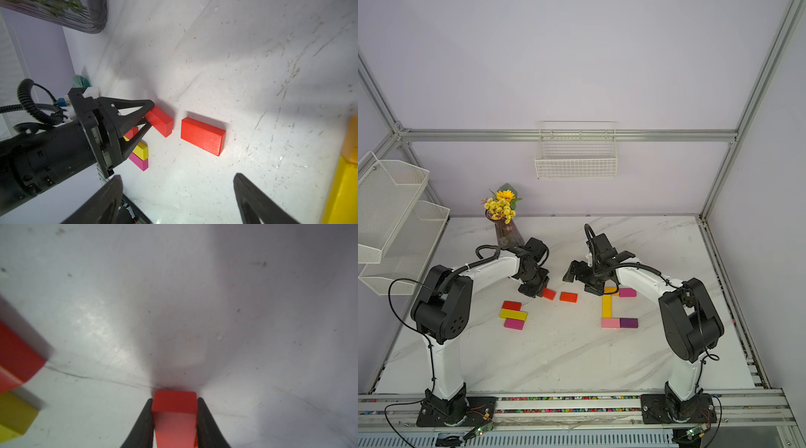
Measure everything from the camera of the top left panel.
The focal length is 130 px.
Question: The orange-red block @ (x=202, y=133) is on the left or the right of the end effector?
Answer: The orange-red block @ (x=202, y=133)? right.

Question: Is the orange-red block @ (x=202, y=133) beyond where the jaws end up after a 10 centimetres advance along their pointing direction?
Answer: nope

